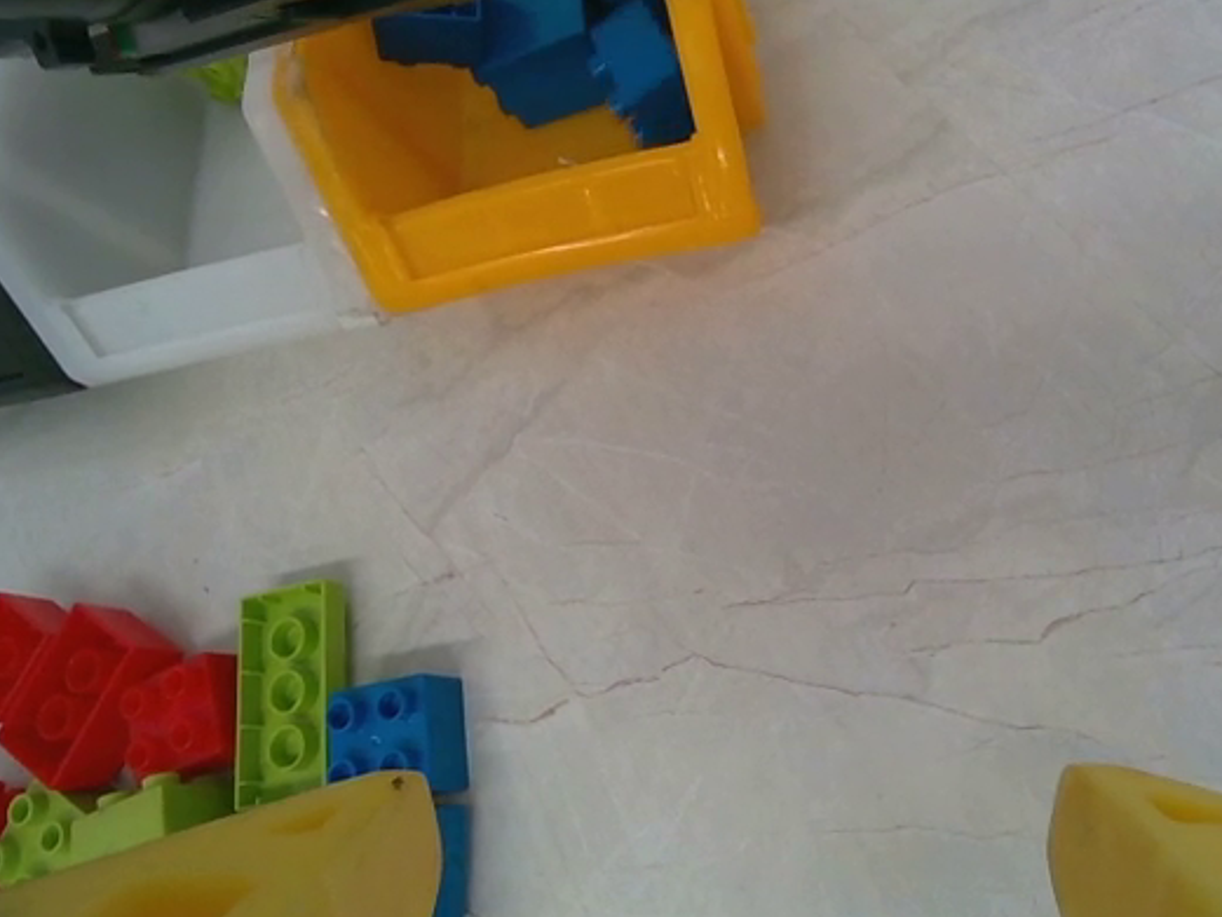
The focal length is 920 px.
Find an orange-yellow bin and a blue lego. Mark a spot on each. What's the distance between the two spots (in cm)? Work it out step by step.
Orange-yellow bin: at (458, 202), depth ≈ 26.0 cm
Blue lego: at (404, 723), depth ≈ 24.9 cm
Offset in the image plane ≈ 14.5 cm
Depth offset = 26.0 - 24.9 = 1.1 cm
Distance = sqrt(offset in the image plane^2 + depth offset^2) = sqrt(14.5^2 + 1.1^2) = 14.5 cm
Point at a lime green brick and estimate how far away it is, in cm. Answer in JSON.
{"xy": [292, 653], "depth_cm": 27.9}
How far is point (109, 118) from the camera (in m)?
0.323
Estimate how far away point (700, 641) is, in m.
0.252
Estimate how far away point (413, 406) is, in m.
0.303
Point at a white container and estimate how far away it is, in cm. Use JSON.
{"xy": [144, 242], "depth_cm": 33.1}
